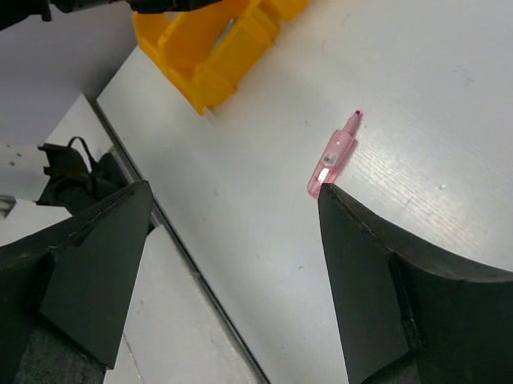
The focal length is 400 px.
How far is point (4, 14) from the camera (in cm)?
36.4
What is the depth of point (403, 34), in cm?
47.1
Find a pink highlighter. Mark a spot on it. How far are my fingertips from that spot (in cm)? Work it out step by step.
Where the fingertips would meet: at (232, 190), depth ≈ 14.9 cm
Pink highlighter: at (341, 145), depth ≈ 45.8 cm
Forward = object depth − fingertip depth = 45.8 − 14.9 = 30.9 cm
Right of the fingertips ≈ 11.4 cm
Down from the fingertips ≈ -1.3 cm
Straight-line distance = √(forward² + right² + down²) = √(30.9² + 11.4² + (-1.3)²) = 33.0 cm
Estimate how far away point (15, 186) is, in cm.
50.4
